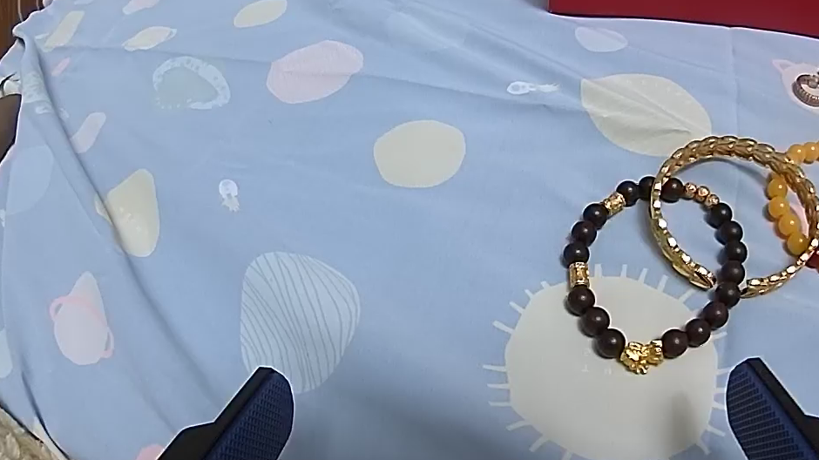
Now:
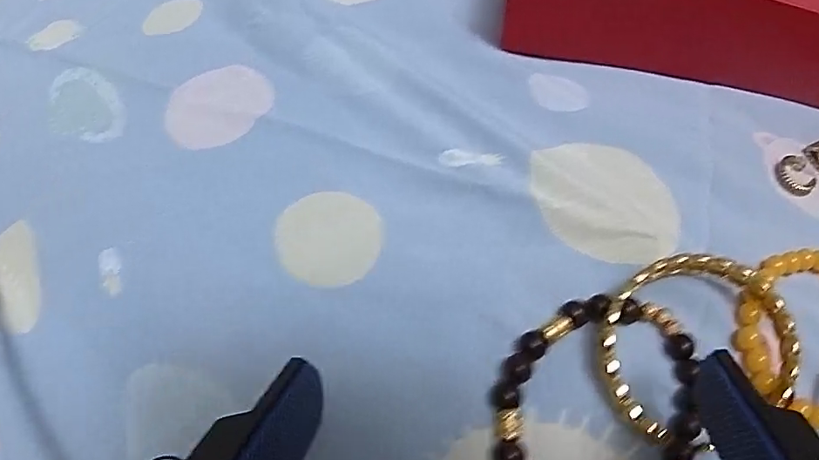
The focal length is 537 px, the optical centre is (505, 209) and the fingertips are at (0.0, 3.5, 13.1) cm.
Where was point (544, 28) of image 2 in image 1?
out of view
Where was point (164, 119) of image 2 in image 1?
[266, 85]
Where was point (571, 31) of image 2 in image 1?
out of view
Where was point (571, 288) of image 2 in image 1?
[623, 173]
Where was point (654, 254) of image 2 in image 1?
[689, 140]
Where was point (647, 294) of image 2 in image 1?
[687, 175]
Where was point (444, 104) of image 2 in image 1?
[508, 52]
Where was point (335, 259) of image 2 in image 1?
[426, 166]
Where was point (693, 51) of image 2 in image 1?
[716, 0]
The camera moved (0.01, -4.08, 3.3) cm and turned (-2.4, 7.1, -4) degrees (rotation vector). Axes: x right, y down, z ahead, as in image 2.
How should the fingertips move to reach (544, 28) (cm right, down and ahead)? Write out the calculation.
In image 1: out of view, so can't triangulate
Depth ~ 20.2 cm
Right of the camera ~ 1.6 cm
Down from the camera ~ -7.1 cm
From the fingertips = (right, down, depth) - fingertips = (1.6, -7.1, 20.2) - (0.0, 3.5, 13.1) = (1.6, -10.6, 7.1) cm
Between the fingers? no
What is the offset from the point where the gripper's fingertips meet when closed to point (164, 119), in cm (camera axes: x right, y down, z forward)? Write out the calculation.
In image 1: (266, 85)
Lens distortion: large, but it has little effect on this depth
Corrected for the turn = (266, 85) rotated by (2.4, -7.1, 4) degrees = (189, 32)
Shift in y = 32 - 119 = -87 px
Pixels from centre = 32 - 209 = -177 px
Depth = (focal length * move down - pixels from centre * move ahead) / shift = (537 * (-4.08) - (-177) * 3.3) / (-87) = (-2190.96 - (-584.1)) / (-87) = -1606.86 / (-87) = 18.5 cm
Right of the camera ~ -13.9 cm
Down from the camera ~ -3.7 cm
From the fingertips = (right, down, depth) - fingertips = (-13.9, -3.7, 18.5) - (0.0, 3.5, 13.1) = (-13.9, -7.2, 5.4) cm
Between the fingers? no
